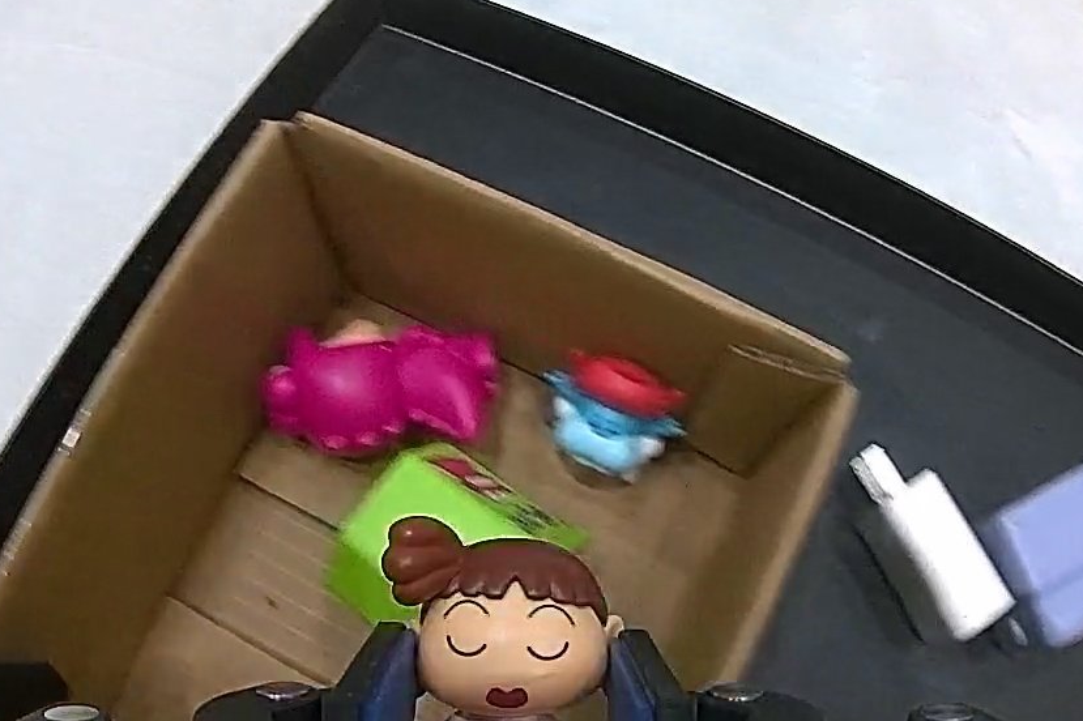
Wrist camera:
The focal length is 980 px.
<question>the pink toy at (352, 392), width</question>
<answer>0.034 metres</answer>
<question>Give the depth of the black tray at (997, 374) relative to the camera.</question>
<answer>0.314 metres</answer>
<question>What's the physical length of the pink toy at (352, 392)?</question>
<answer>0.068 metres</answer>
